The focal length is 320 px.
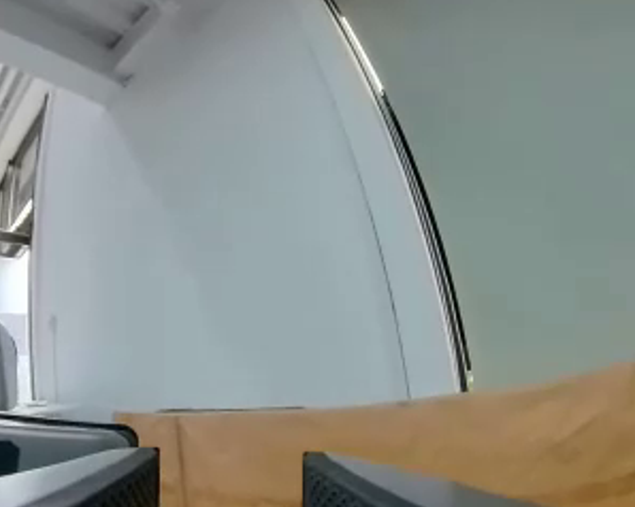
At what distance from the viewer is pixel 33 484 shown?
1.48 inches

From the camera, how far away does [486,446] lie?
21.27 inches

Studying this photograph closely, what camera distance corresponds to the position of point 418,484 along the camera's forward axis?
0.235 ft

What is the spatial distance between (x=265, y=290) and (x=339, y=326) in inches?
9.48

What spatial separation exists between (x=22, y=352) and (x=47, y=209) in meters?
1.590

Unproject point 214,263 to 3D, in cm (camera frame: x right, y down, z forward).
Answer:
(-32.7, 2.6, 99.4)

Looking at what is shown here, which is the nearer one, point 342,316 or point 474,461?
point 474,461

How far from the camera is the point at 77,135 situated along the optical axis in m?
1.720

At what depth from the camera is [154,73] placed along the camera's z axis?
1.383 meters

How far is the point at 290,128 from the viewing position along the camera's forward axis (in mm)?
963

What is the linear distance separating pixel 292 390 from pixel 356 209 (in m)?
0.493

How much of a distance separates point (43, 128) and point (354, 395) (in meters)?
3.272

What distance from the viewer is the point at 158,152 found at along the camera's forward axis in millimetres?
1240

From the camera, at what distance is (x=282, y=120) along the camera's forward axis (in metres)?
0.981

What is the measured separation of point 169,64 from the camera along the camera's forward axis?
1.338 meters

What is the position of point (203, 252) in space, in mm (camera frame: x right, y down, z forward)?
(-373, -10, 1023)

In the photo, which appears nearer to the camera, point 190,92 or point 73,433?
point 73,433

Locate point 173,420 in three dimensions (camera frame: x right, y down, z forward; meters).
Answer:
(-0.431, 0.521, 0.842)

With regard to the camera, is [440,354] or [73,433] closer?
[73,433]

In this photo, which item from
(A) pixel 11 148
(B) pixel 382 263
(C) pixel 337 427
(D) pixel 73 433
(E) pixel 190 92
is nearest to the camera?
(D) pixel 73 433

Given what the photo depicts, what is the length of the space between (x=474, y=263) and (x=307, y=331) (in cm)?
45.5

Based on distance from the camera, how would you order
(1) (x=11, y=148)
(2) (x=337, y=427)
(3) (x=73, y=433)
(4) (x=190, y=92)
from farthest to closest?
(1) (x=11, y=148) → (4) (x=190, y=92) → (2) (x=337, y=427) → (3) (x=73, y=433)

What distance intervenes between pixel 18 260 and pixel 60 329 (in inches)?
75.29
